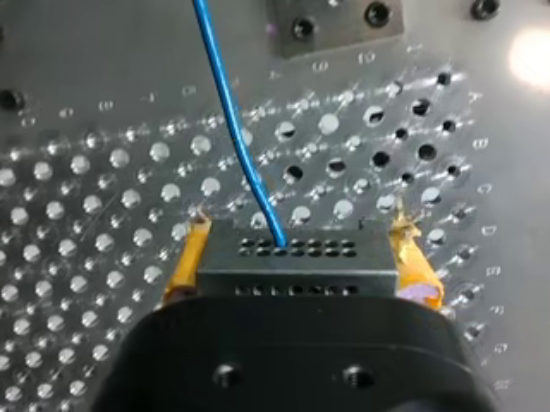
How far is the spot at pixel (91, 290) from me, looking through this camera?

Relative to the camera, the spot at pixel (91, 290) sits at a depth of 0.271 meters.

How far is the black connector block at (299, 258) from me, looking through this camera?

Relative to the camera, the black connector block at (299, 258) sits at a depth of 0.115 meters.

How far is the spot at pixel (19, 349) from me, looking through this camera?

Relative to the camera, the spot at pixel (19, 349) sits at a depth of 0.287 meters.

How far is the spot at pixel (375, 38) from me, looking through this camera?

Relative to the camera, the spot at pixel (375, 38) sits at a depth of 0.213 meters.

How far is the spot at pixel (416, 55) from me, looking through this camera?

Relative to the camera, the spot at pixel (416, 55) sits at a depth of 0.217 meters.

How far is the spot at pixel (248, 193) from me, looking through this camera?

Relative to the camera, the spot at pixel (248, 193) sits at a depth of 0.244 meters.

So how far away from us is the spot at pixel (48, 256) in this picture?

The spot at pixel (48, 256) has a depth from the camera of 0.269 meters.

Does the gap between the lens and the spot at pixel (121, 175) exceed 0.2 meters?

Yep.

